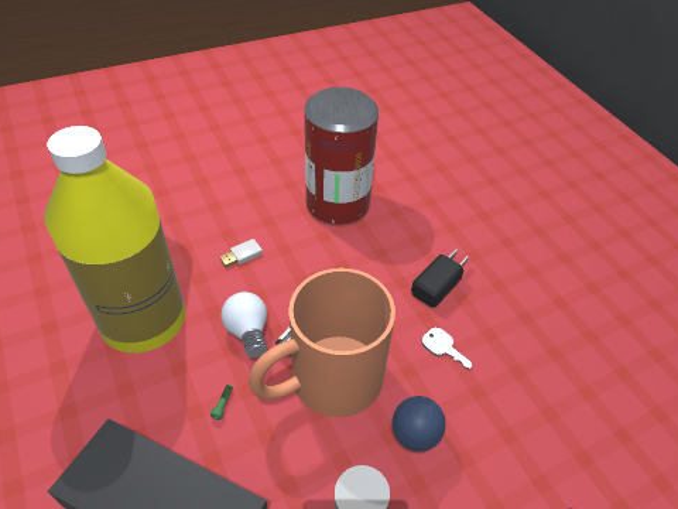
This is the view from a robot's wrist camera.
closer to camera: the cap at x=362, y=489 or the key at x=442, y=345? The cap.
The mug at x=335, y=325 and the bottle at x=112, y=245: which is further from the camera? The mug.
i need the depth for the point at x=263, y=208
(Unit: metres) 0.595 m.
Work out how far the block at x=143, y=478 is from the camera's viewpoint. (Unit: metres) 0.385 m.
